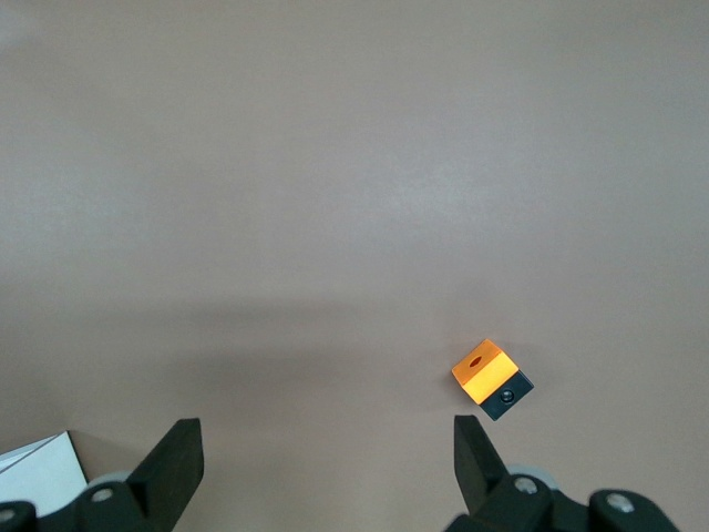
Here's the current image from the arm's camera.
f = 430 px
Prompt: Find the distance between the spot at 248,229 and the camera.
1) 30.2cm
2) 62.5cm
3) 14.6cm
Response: 2

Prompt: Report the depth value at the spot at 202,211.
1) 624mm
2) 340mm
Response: 1

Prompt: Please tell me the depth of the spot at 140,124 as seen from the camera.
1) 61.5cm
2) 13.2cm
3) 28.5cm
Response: 1

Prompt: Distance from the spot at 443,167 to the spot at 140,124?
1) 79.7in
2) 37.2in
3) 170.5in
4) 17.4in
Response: 4

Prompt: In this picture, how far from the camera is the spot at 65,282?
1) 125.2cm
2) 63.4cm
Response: 2

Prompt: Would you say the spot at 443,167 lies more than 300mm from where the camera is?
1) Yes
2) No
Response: 1

